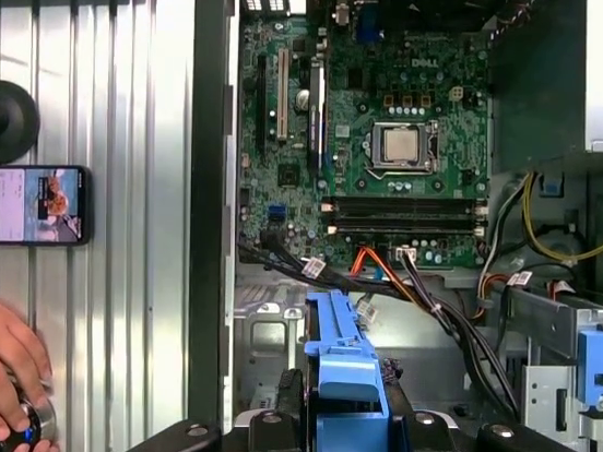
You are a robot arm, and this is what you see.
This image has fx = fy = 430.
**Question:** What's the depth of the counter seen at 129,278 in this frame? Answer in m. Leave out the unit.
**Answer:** 0.445

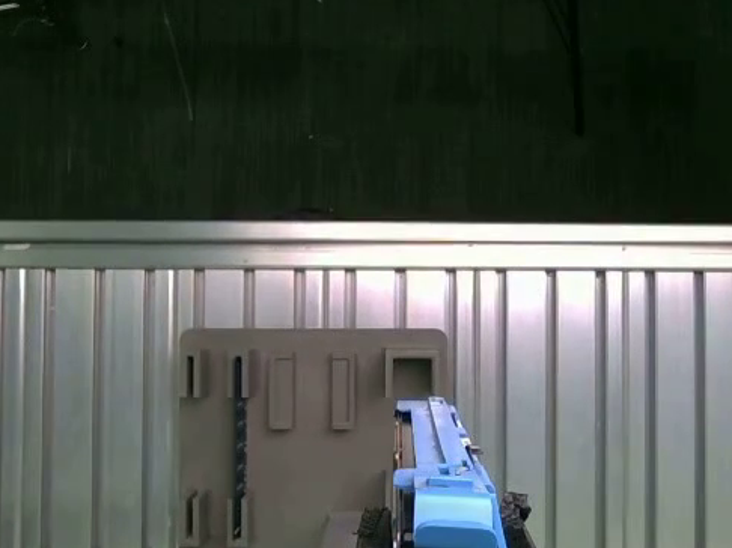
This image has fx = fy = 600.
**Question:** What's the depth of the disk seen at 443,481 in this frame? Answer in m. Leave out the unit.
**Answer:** 0.138

